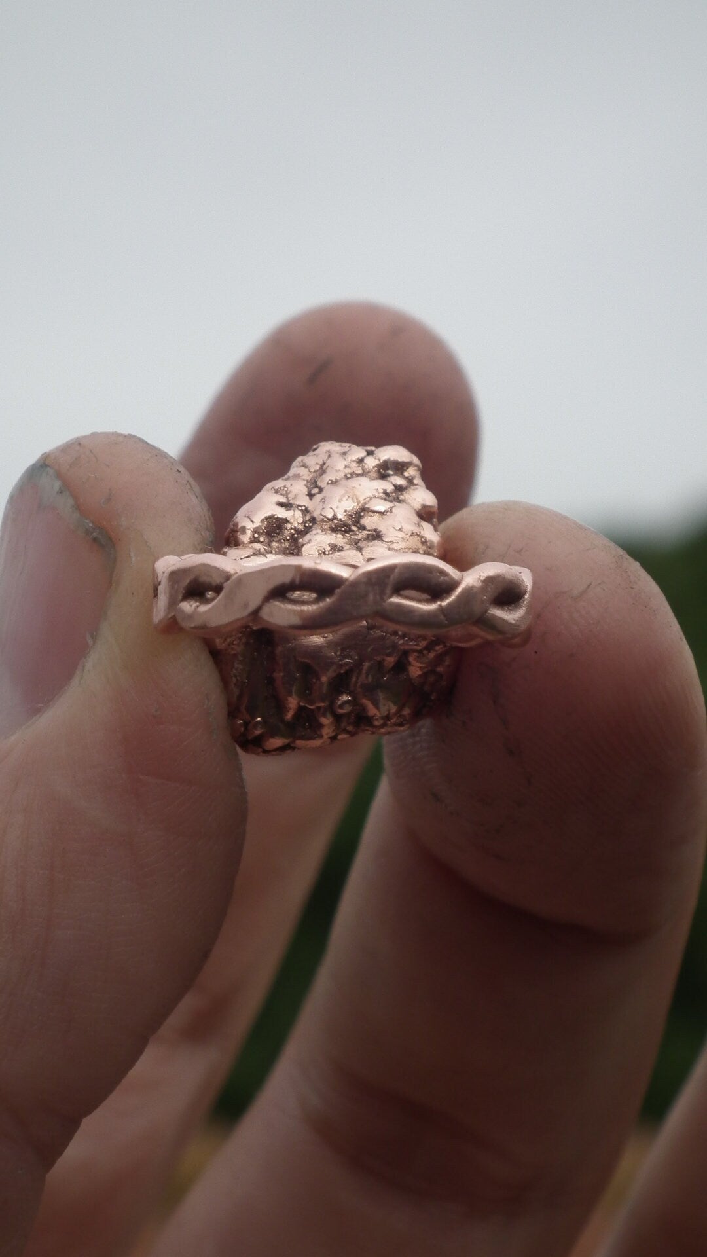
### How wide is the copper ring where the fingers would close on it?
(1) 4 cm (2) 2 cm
2

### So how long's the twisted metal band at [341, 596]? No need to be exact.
2 cm

